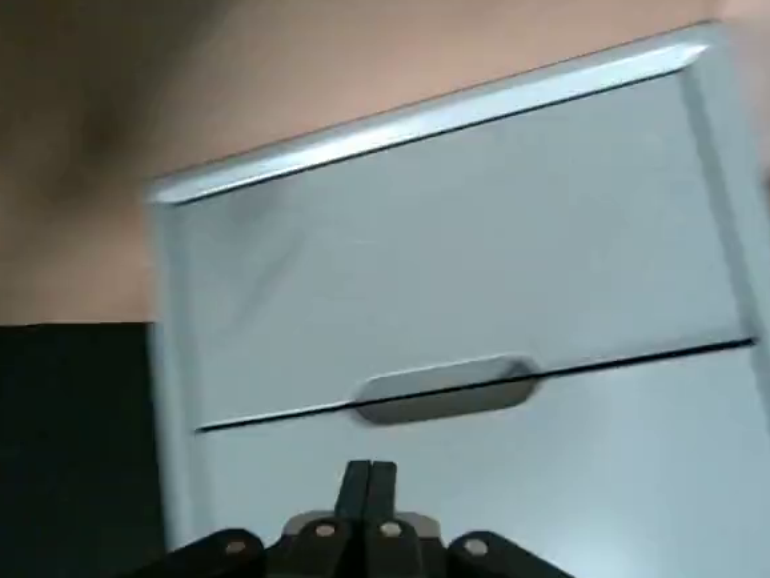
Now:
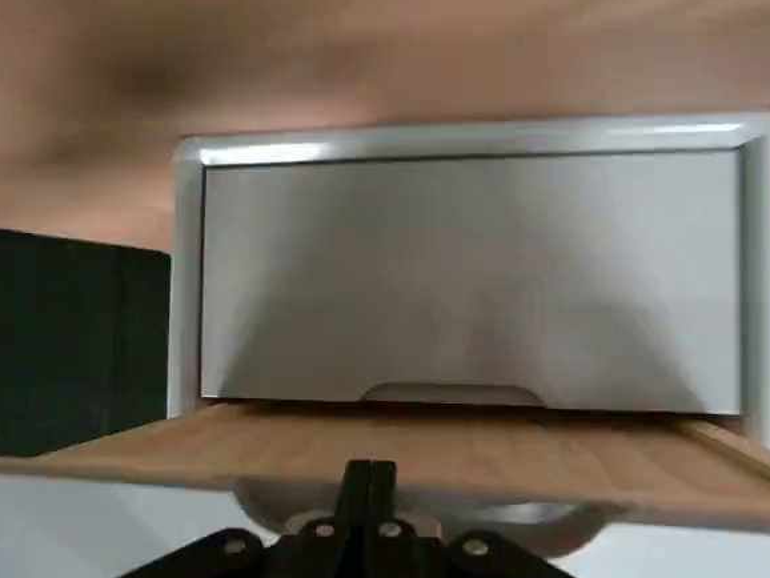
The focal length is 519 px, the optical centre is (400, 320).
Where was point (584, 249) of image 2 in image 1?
[548, 203]
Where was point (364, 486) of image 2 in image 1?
on the gripper
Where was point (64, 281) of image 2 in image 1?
[97, 370]
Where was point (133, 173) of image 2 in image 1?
[122, 237]
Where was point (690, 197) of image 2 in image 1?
[646, 127]
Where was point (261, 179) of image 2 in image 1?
[226, 207]
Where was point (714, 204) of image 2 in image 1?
[673, 128]
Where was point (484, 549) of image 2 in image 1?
on the gripper
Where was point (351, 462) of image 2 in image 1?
on the gripper
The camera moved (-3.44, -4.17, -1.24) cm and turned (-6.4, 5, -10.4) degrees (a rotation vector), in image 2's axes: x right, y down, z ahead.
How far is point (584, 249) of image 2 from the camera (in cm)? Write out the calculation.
In image 1: (548, 203)
Lens distortion: small
Without the rotation = (548, 203) rotated by (6.4, -5, 10.4) degrees = (528, 169)
Shift in y = 169 - 249 = -80 px
Pixels from centre = 169 - 320 = -151 px
Depth = (focal length × move down - pixels from centre × move ahead) / shift = (519 × (-4.17) - (-151) × (-1.24)) / (-80) = (-2164.23 - 187.24) / (-80) = -2351.47 / (-80) = 29.4 cm
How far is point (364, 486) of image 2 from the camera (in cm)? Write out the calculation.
In image 1: it moves with the camera, so can't triangulate
Depth by eye ≈ 13.2 cm
